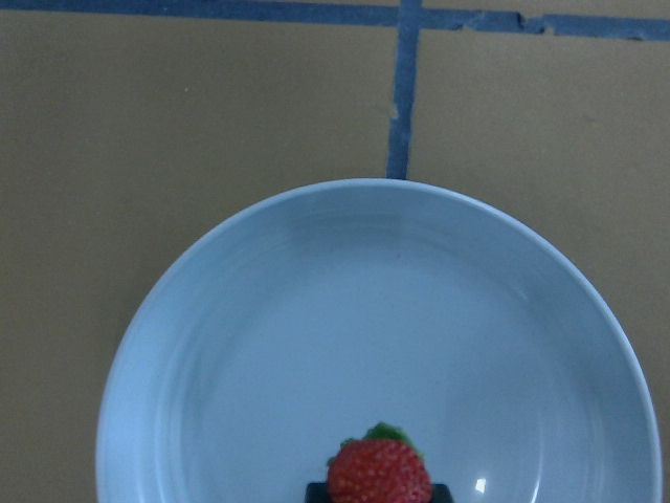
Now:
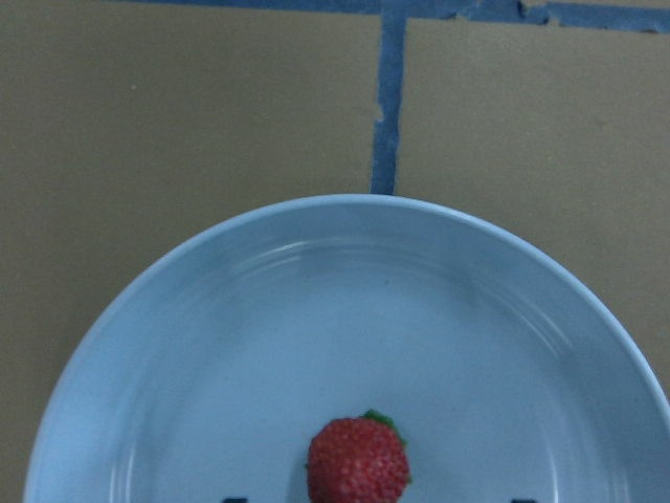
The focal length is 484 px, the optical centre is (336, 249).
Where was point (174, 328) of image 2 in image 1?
[219, 290]
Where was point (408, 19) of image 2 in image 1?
[421, 30]
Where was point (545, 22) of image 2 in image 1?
[542, 32]
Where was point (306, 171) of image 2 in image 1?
[331, 161]
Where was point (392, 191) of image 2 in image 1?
[404, 177]
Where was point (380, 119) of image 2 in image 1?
[395, 117]
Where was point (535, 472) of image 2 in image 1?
[525, 421]
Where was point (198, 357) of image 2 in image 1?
[238, 316]
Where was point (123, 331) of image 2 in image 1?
[178, 291]
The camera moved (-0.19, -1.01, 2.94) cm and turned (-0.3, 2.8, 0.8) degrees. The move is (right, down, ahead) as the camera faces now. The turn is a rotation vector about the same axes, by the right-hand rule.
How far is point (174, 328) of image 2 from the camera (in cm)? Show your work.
Match in image 1: (219, 290)
Lens distortion: small
Corrected for the turn = (219, 290) rotated by (0.3, -2.8, -0.8) degrees = (194, 290)
Parallax in y = 290 − 328 = -38 px
Pixels from centre = 290 − 249 = 41 px
Depth = (focal length × move down − pixels from centre × move ahead) / parallax = (484 × (-1.01) − 41 × 2.94) / (-38) = (-488.84 − 120.54) / (-38) = -609.38 / (-38) = 16.0 cm
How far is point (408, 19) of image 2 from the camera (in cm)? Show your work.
Match in image 1: (421, 30)
Lens distortion: small
Corrected for the turn = (421, 30) rotated by (0.3, -2.8, -0.8) degrees = (394, 28)
Parallax in x = 394 − 408 = -14 px
Pixels from centre = 394 − 336 = 58 px
Depth = (focal length × move right − pixels from centre × move ahead) / parallax = (484 × (-0.19) − 58 × 2.94) / (-14) = (-91.96 − 170.52) / (-14) = -262.48 / (-14) = 18.7 cm
